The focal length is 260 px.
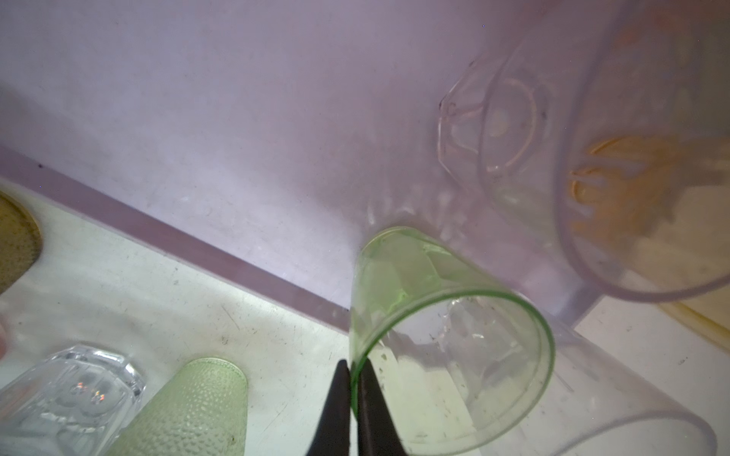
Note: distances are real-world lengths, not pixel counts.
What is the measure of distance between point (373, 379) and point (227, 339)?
131 mm

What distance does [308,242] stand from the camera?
0.15 metres

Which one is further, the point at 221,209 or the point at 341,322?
the point at 341,322

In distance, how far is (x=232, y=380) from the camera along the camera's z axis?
0.17 meters

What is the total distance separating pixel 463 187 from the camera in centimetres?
14.7

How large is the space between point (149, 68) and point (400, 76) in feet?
0.37

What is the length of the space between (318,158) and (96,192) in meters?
0.11

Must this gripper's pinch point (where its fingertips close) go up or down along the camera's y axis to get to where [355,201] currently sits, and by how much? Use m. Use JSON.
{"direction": "up", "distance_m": 0.064}

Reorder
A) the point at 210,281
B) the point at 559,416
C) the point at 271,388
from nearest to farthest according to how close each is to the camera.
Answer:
the point at 559,416
the point at 210,281
the point at 271,388

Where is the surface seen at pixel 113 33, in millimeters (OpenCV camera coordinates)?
(-100, -77, 108)

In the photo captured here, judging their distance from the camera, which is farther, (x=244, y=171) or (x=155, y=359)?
(x=155, y=359)

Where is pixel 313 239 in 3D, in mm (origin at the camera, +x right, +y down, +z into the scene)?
(-21, 7, 150)

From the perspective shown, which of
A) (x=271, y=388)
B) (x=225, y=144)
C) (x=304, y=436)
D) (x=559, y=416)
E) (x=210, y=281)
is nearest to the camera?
(x=559, y=416)

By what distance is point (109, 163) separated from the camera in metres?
0.12

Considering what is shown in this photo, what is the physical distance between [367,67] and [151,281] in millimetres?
165

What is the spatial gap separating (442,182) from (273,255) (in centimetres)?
10.5

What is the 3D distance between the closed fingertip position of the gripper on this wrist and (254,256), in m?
0.09

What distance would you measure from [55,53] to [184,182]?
67 mm

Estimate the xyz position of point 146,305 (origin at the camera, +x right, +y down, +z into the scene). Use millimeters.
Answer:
(-125, 45, 158)

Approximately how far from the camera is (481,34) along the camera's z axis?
0.397ft

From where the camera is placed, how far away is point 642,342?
207 millimetres

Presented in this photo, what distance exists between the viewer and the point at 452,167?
0.14m

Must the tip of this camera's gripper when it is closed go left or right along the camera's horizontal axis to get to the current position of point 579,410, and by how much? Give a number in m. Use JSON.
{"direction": "right", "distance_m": 0.087}

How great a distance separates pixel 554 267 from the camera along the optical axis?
6.77 inches

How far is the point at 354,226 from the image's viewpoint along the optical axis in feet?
0.49

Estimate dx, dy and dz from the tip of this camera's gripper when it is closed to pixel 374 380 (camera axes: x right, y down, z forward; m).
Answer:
(0.009, -0.006, -0.015)
